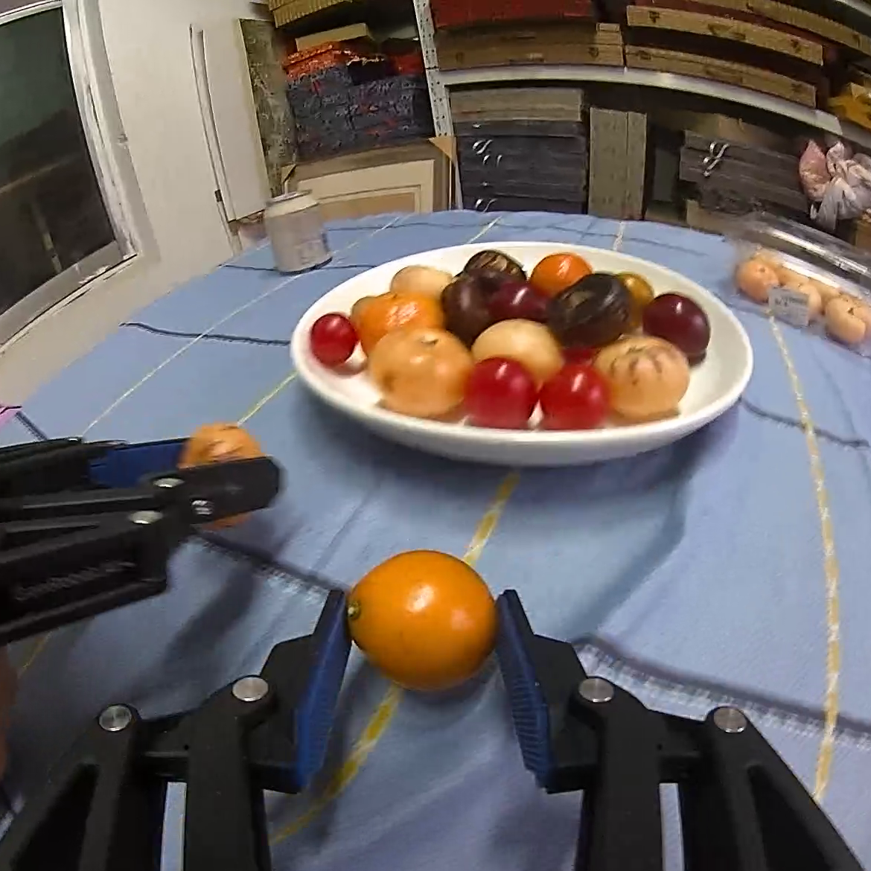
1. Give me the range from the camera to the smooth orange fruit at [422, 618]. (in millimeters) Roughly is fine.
106
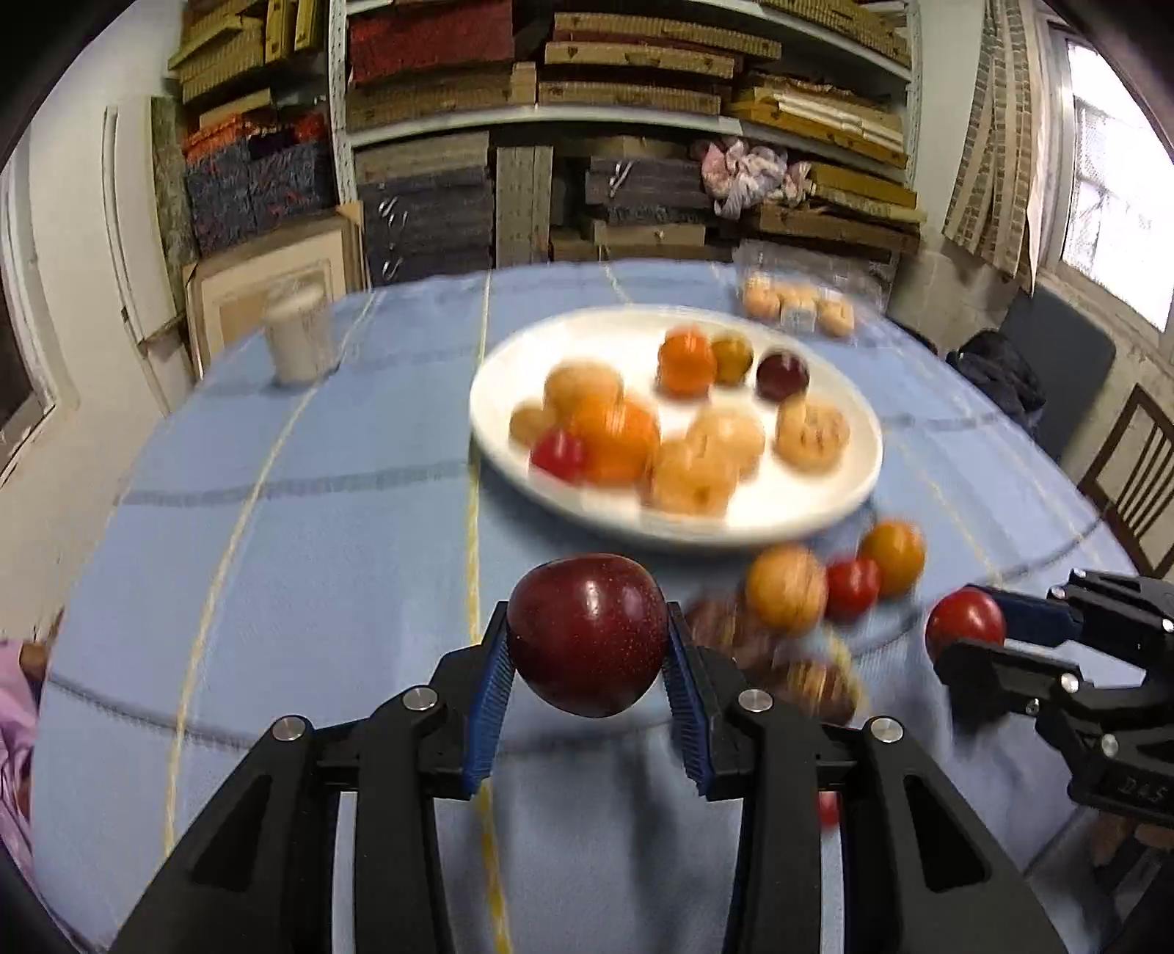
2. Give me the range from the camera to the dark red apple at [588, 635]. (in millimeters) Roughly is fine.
94
